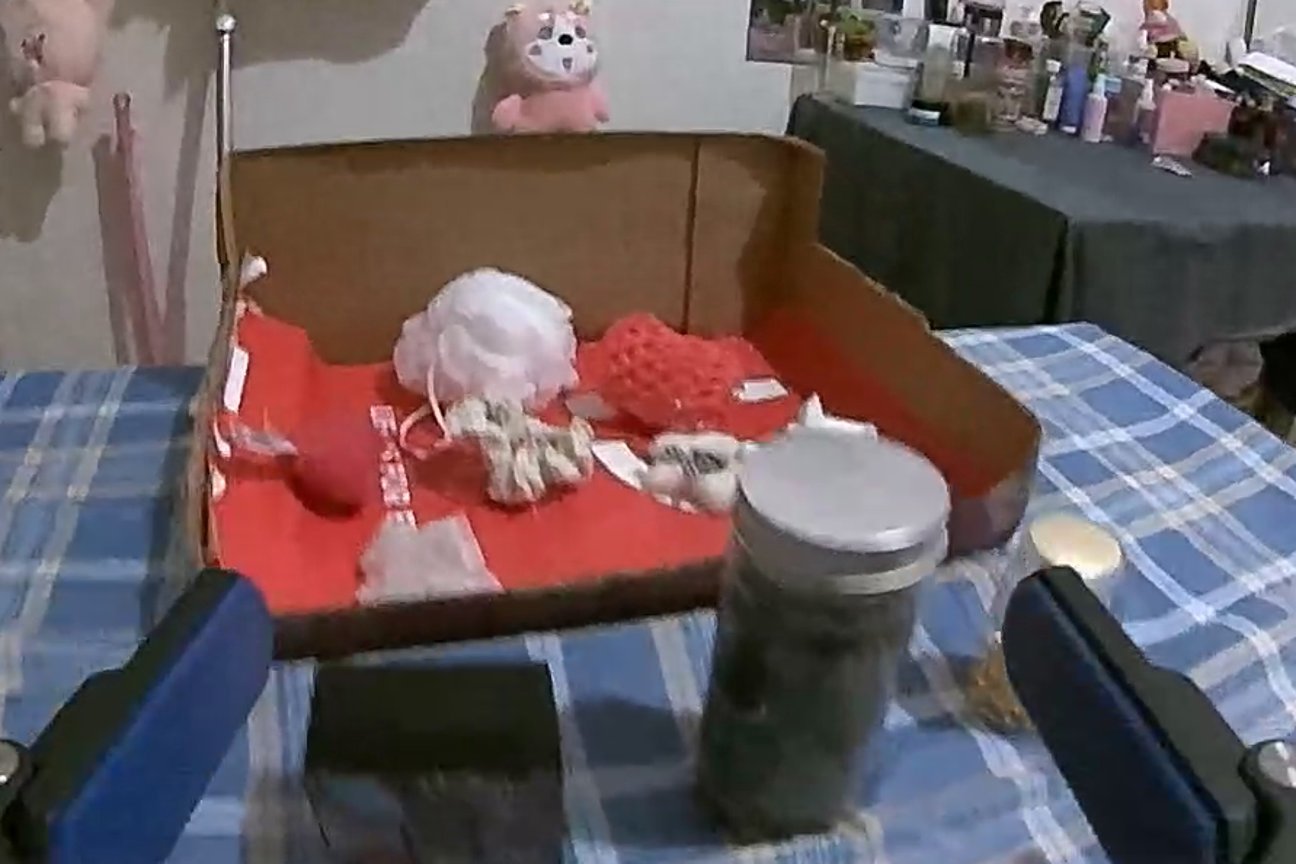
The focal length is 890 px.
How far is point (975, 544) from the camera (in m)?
0.388
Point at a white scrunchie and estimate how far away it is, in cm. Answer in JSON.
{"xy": [533, 454], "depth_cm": 40.8}
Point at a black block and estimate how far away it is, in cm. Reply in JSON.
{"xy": [438, 767], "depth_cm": 20.2}
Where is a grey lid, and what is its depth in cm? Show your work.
Location: (844, 496)
Edges: (740, 499), (948, 524)
Size in pixels = √((948 − 740)² + (524 − 499)²) = 209 px
True size ≈ 5.3 cm
Distance from the camera = focal length × true size ÷ size in pixels = 890 × 5.3 ÷ 209 = 22.6 cm
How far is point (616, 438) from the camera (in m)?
0.472
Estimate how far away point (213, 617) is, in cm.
9.0
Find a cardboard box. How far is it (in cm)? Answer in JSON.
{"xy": [925, 345], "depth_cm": 45.2}
